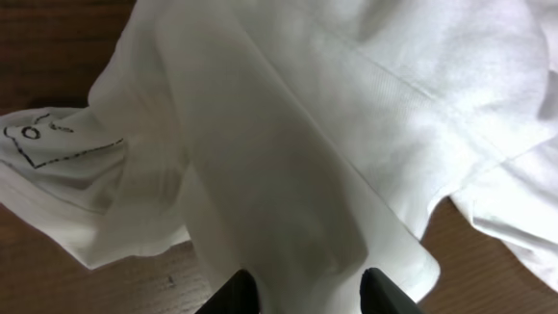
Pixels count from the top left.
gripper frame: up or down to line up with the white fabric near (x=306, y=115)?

Move the gripper up.

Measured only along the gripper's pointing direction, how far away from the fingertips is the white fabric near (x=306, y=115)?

That'd be 1.4 cm.

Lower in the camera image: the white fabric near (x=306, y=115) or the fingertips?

In the camera image, the fingertips appear lower than the white fabric near (x=306, y=115).

